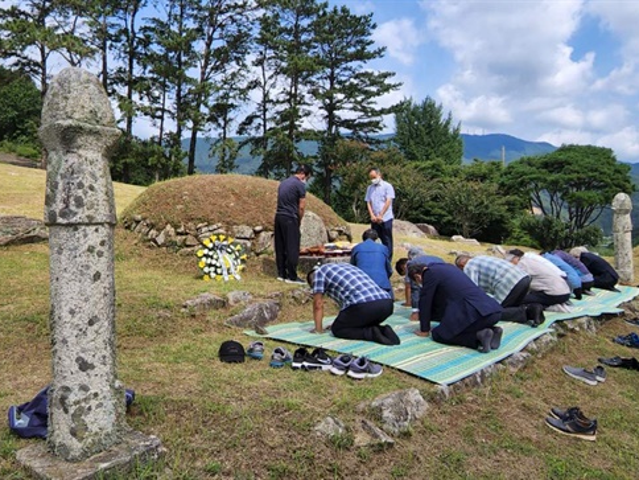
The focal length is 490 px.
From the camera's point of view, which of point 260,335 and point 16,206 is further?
point 16,206

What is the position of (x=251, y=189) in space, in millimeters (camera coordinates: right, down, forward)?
(-1671, -1227, 11814)

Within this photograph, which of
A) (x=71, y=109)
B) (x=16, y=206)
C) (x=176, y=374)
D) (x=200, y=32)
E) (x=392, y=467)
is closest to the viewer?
(x=71, y=109)

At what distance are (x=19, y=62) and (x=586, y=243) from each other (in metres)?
32.3

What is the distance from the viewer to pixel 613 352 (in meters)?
7.13

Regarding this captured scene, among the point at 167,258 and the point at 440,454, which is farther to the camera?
the point at 167,258

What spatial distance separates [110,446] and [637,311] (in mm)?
10122

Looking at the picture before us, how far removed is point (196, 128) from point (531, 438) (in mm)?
26920

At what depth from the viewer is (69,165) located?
9.07 feet

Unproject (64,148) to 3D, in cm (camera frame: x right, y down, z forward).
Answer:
(-150, -53, 277)

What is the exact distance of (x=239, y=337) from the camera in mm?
6026

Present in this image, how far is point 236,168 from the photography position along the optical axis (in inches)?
1248

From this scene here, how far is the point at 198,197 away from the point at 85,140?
842 cm

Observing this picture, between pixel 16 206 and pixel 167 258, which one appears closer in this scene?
pixel 167 258

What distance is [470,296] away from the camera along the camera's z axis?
567 centimetres

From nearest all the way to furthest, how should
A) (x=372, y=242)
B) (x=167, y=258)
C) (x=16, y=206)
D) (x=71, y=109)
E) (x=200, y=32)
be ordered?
(x=71, y=109), (x=372, y=242), (x=167, y=258), (x=16, y=206), (x=200, y=32)

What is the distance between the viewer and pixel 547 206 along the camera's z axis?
41631 mm

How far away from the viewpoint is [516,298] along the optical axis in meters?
7.14

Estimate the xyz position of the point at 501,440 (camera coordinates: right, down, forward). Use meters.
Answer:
(1.47, 1.64, 4.05)

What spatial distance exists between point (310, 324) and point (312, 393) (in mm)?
2557

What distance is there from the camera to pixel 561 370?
5965 millimetres

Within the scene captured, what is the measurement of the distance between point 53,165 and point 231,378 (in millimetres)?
2444

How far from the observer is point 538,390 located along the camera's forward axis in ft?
17.3
